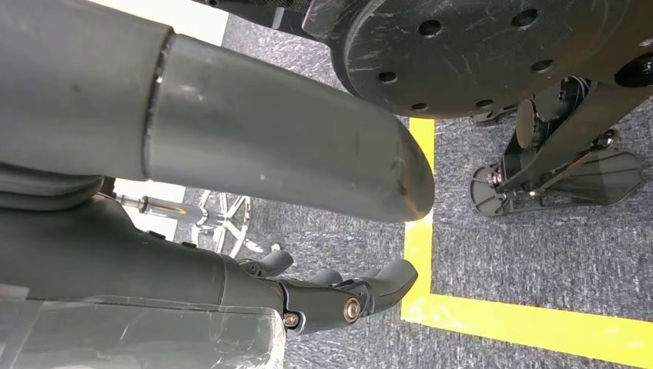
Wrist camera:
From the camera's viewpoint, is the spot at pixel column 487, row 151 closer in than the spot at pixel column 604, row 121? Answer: No
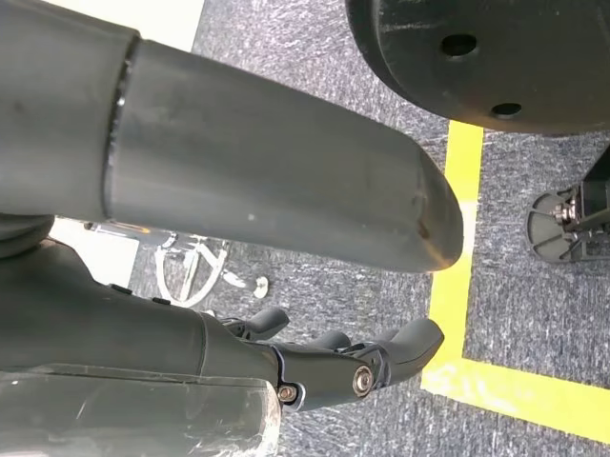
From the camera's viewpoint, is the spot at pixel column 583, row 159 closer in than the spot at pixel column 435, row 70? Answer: No
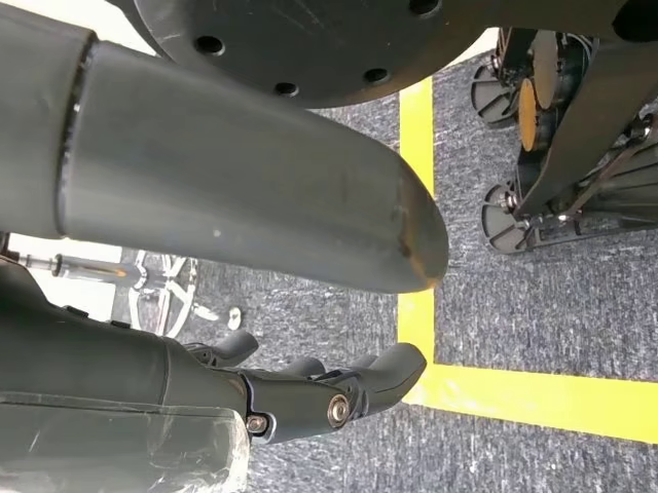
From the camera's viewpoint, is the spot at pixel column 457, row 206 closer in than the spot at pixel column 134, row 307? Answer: Yes
